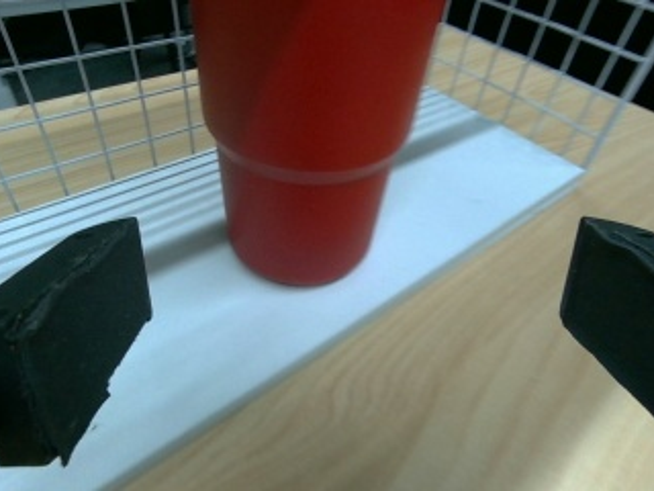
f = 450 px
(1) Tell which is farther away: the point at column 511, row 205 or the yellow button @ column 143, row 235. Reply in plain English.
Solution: This image doesn't seem to have a yellow button in it.
